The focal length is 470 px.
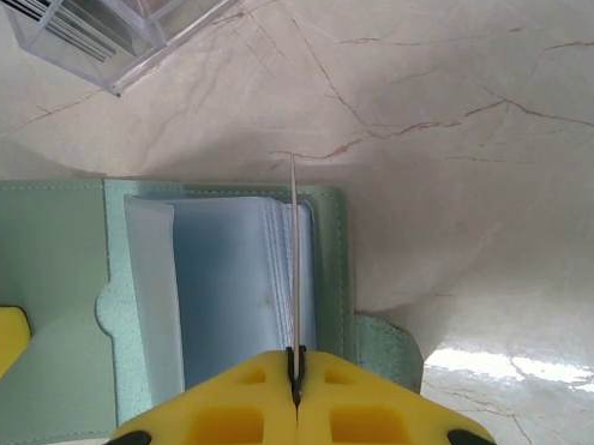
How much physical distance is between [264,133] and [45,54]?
0.067 m

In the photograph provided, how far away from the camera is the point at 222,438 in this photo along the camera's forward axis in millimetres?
74

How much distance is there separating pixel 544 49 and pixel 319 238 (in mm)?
78

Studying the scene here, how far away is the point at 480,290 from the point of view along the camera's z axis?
131 millimetres

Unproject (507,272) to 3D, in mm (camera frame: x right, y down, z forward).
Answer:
(56, 13, 127)

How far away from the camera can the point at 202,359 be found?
143 millimetres

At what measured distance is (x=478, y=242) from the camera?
0.129 metres

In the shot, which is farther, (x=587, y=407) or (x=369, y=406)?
(x=587, y=407)

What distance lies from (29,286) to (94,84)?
0.083 meters

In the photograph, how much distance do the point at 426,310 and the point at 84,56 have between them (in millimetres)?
130

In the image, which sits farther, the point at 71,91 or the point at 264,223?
the point at 71,91

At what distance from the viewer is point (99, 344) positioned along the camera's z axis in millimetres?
187

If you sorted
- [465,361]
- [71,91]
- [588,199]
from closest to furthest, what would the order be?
[588,199] → [465,361] → [71,91]

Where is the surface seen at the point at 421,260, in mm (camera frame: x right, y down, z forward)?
(36, 11, 136)

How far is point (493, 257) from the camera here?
0.128 m

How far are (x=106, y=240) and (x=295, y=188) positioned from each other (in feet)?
0.290

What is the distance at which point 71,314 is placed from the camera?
0.609 feet

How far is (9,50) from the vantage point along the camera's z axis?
0.628 ft

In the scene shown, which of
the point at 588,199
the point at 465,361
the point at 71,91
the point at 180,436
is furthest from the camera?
the point at 71,91

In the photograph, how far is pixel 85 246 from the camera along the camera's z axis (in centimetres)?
18.4

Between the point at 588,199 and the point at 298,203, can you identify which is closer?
the point at 588,199

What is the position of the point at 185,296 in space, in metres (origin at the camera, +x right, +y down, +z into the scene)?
(-0.033, 0.022, 0.141)
